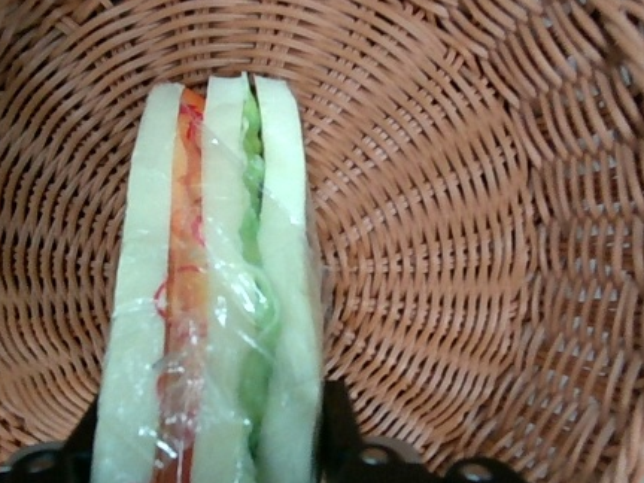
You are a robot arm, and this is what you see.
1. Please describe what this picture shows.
The picture shows a sandwich in clear plastic wrapping, with white bread and orange-red and green fillings, held between dark gripper jaws against a brown woven wicker background.
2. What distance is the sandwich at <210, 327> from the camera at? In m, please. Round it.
0.13
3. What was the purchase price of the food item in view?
The photo cannot show its price.
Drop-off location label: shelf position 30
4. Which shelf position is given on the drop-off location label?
The label gives shelf position 30.
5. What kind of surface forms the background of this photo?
The background is a brown woven wicker surface, apparently the inside of a basket.
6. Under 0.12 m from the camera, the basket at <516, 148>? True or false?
false
